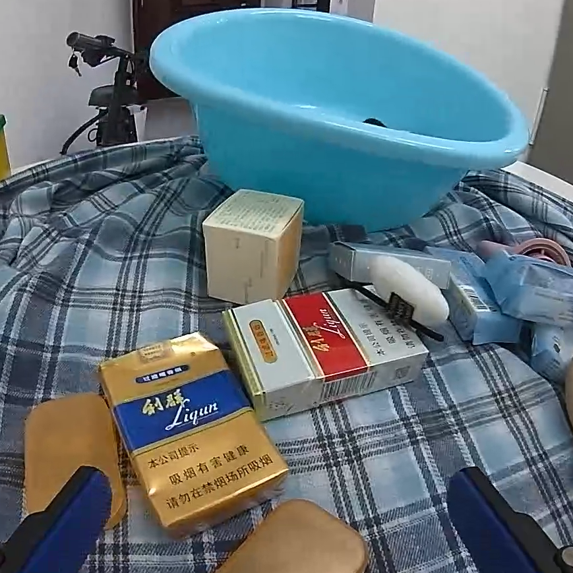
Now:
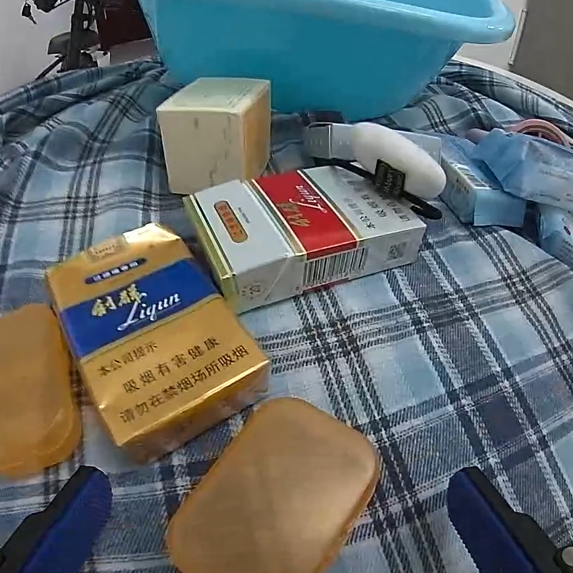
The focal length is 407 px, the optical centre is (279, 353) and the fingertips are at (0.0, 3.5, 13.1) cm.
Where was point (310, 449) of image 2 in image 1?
[314, 540]
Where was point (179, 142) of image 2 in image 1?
[220, 254]
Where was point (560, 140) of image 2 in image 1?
[561, 256]
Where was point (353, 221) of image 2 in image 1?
[366, 347]
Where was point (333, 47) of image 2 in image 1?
[362, 172]
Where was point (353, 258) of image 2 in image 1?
[364, 378]
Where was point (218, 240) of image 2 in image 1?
[252, 358]
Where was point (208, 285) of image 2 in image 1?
[242, 397]
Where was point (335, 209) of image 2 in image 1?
[352, 335]
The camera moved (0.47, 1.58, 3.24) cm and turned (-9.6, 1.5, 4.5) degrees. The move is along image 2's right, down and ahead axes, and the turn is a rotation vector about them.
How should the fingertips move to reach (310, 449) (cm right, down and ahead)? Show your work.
Match in image 1: (314, 540)
Lens distortion: too large to triangulate
Depth by eye ≈ 10.9 cm
Right of the camera = (x − centre x) × depth / focal length = (310 − 279) × 10.9 / 407 = 0.8 cm
Down from the camera = (y − centre y) × depth / focal length = (449 − 353) × 10.9 / 407 = 2.6 cm
Offset = (right, down, depth) − fingertips = (0.8, 2.6, 10.9) − (0.0, 3.5, 13.1) = (0.8, -0.9, -2.2) cm
Between the fingers? maybe
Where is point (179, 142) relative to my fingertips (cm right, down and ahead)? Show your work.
Match in image 1: (220, 254)
Lens distortion: too large to triangulate
Depth by eye ≈ 17.5 cm
Right of the camera ≈ -4.9 cm
Down from the camera ≈ -10.3 cm
Offset = (right, down, depth) − fingertips = (-4.9, -10.3, 17.5) − (0.0, 3.5, 13.1) = (-4.9, -13.8, 4.4) cm
Between the fingers? no
